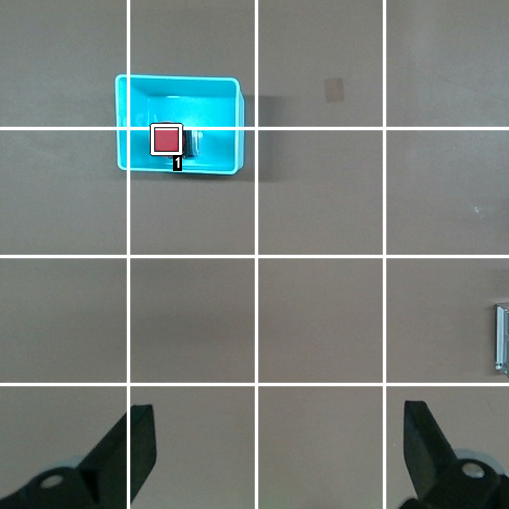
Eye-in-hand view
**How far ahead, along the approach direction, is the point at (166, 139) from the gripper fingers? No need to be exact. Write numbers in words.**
thirty-four centimetres

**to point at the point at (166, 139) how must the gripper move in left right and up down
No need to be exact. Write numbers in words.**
sixteen centimetres left; seventeen centimetres up

